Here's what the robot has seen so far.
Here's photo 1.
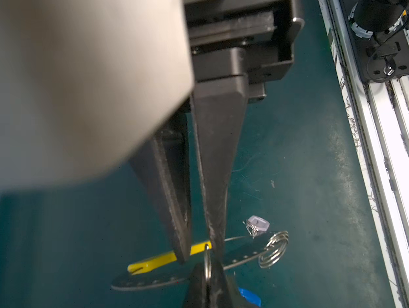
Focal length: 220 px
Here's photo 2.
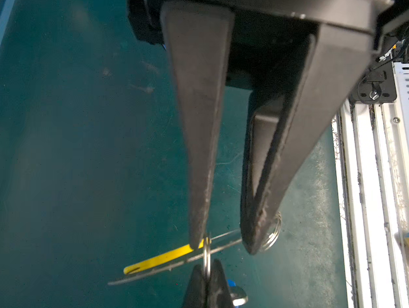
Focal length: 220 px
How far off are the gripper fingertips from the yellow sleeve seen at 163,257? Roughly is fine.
About 29 cm from the yellow sleeve seen at 163,257.

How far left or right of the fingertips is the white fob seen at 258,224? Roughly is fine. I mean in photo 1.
Something like 8 cm right.

